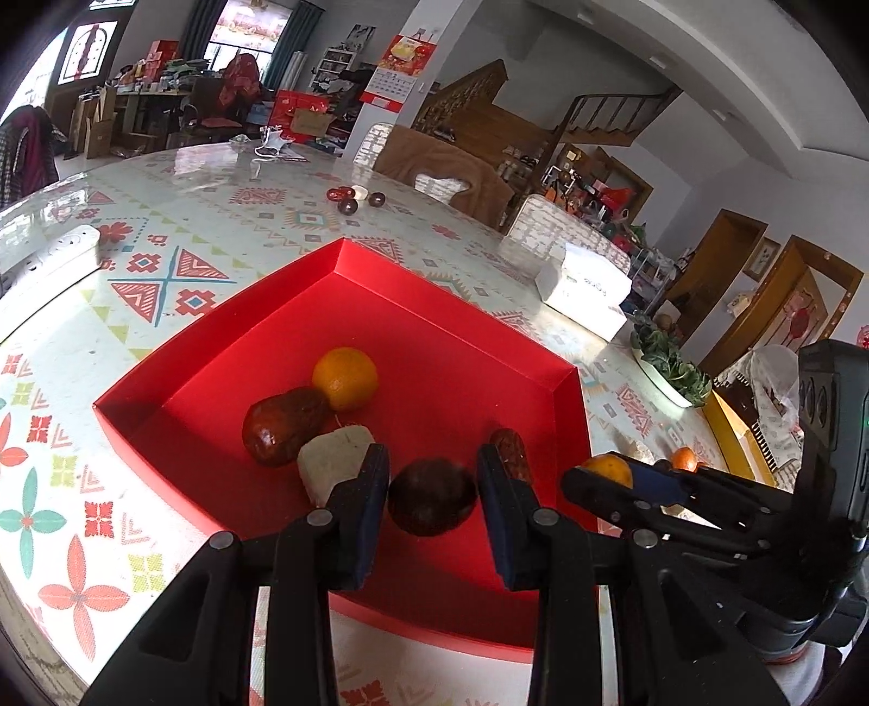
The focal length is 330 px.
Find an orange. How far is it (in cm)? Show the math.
Position in the image: (345, 373)
Edge pixels: (327, 353), (366, 402)
Size in the image = sqrt((366 - 327)^2 + (402 - 353)^2) = 63 px
True size ≈ 3.3 cm
Depth = focal length * true size / size in the image = 330 * 3.3 / 63 = 17.3 cm
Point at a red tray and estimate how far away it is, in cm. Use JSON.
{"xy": [460, 376], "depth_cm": 24.6}
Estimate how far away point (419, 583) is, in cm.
12.5
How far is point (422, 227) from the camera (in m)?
0.483
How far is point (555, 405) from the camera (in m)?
0.268
